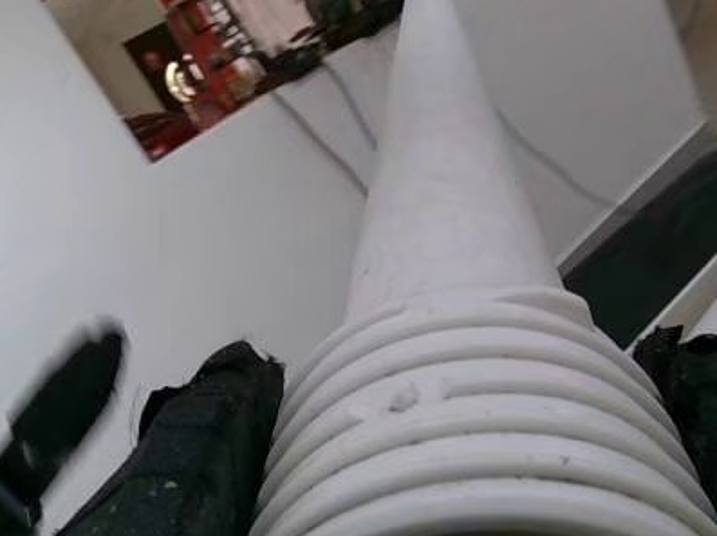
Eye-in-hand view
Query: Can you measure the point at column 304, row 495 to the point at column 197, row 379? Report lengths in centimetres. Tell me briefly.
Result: About 2.6cm apart.
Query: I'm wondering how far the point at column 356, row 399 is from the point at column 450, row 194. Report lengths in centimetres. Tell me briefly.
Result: They're about 5.2cm apart.
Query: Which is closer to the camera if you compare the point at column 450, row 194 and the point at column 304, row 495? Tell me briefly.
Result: The point at column 304, row 495, it seems.
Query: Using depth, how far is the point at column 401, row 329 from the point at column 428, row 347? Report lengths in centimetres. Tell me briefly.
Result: Somewhere around 0.6cm.
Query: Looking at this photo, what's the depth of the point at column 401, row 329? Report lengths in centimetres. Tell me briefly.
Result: I'd say 8.0cm.
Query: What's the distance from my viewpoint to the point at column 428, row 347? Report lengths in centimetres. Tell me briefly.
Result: Its depth is about 7.4cm.
